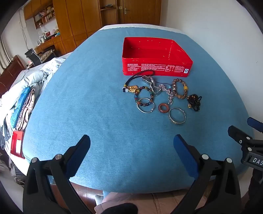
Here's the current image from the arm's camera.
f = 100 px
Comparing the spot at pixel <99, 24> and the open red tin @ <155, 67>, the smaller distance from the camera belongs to the open red tin @ <155, 67>.
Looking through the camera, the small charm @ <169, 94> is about 10.8 in away.
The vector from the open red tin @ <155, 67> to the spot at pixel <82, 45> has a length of 22.7 in.
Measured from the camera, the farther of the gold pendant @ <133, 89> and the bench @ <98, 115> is the gold pendant.
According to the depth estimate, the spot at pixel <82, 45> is 21.6 in from the camera.
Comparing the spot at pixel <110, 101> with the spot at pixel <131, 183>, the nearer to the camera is the spot at pixel <131, 183>.
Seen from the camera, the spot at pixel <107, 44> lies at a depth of 20.0 in.
